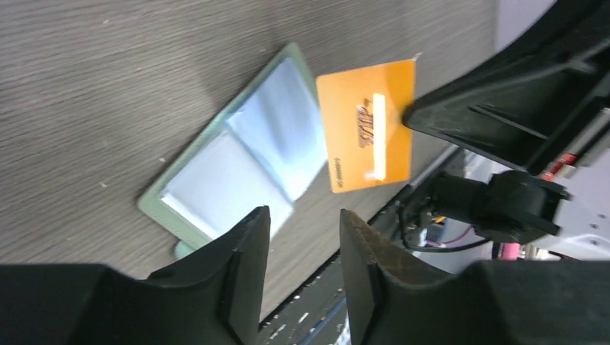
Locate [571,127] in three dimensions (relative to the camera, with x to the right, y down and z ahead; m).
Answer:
(0.145, -0.025, 0.172)

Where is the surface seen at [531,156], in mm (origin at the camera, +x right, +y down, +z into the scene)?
(133, -9, 186)

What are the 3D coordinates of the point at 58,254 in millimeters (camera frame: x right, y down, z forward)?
(-130, 43, 170)

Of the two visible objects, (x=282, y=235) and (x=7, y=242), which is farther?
(x=282, y=235)

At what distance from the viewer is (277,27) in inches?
9.31

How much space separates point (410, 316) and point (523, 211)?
40.0cm

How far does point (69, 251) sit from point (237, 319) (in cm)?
14.3

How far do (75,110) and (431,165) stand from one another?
1.412ft

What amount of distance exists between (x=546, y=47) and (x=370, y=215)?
9.69 inches

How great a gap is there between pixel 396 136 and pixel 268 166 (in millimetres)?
101

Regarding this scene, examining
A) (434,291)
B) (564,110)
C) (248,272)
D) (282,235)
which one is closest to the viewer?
(434,291)

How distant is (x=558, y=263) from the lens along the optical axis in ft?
0.111

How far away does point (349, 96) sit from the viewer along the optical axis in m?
0.177

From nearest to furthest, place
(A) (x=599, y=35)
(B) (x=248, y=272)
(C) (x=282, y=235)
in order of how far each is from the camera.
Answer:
1. (B) (x=248, y=272)
2. (A) (x=599, y=35)
3. (C) (x=282, y=235)

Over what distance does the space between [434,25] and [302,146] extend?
0.257m

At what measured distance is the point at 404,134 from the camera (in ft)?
0.641

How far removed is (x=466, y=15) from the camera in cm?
45.1

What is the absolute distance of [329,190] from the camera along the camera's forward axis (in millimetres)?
316

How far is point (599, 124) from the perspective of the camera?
16.6cm

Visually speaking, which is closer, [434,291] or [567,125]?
[434,291]

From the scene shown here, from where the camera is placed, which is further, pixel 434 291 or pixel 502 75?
pixel 502 75

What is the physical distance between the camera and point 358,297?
9.1cm

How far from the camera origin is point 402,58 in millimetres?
358
